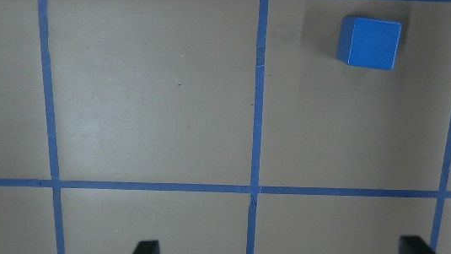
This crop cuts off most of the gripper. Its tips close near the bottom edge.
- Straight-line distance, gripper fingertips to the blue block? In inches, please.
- 11.6 in
